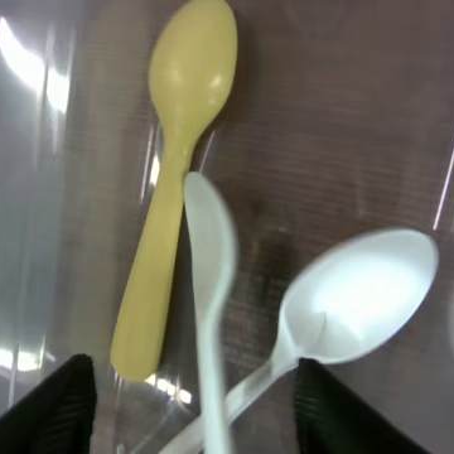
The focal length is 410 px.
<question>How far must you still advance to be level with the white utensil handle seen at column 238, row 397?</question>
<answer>The white utensil handle seen at column 238, row 397 is 4.9 cm ahead.</answer>
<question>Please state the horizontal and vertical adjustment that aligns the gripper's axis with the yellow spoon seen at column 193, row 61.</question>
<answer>Aligning the claw with the yellow spoon seen at column 193, row 61 in gripper coordinates takes 0.1 cm to the left and 6.3 cm up.</answer>
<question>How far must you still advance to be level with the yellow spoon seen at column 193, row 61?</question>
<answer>The yellow spoon seen at column 193, row 61 is 9.6 cm ahead.</answer>
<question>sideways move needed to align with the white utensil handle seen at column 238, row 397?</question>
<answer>Maybe 1.8 cm to the right.</answer>
